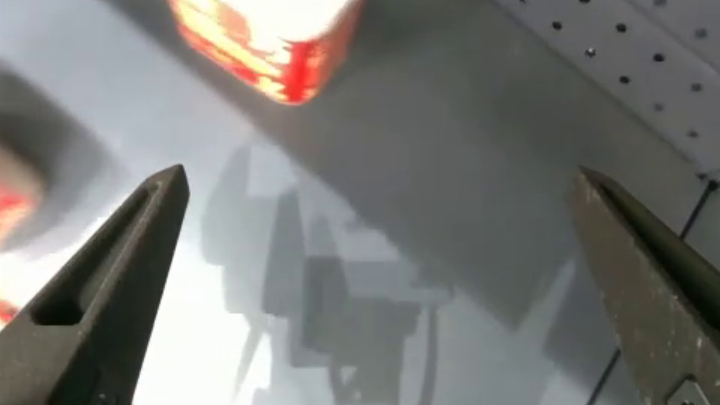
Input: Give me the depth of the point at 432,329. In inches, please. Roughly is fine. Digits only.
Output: 9
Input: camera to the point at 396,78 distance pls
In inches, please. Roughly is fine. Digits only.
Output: 10
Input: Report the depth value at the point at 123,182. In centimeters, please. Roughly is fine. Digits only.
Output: 24
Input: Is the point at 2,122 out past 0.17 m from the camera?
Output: yes
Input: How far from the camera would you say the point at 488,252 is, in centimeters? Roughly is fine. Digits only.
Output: 25
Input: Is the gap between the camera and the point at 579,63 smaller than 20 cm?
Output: no
